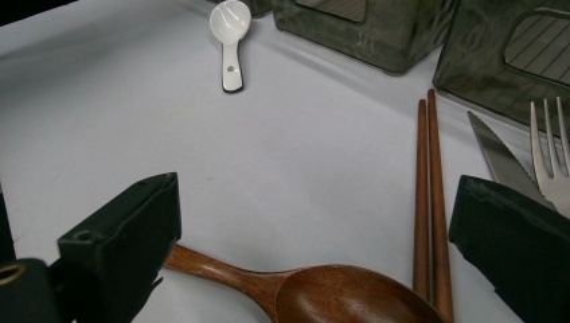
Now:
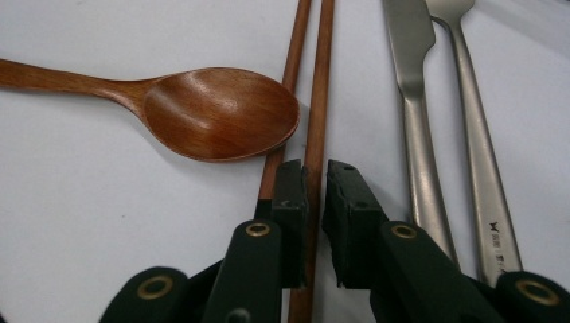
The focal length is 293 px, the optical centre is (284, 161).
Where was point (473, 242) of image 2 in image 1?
out of view
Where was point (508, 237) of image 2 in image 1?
out of view
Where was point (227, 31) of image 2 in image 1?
[346, 218]
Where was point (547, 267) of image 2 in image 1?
out of view
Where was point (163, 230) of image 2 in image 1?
out of view
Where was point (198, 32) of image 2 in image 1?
[317, 217]
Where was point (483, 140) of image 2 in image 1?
out of view
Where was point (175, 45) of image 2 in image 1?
[296, 227]
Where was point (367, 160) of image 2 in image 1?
out of view
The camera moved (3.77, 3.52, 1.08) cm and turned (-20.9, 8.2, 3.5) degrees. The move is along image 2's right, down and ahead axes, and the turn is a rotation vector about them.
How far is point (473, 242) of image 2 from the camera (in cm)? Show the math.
Same point in image 1: out of view, so can't triangulate
Depth ≈ 10.6 cm
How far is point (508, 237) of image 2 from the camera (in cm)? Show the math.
Same point in image 1: out of view, so can't triangulate
Depth ≈ 10.3 cm
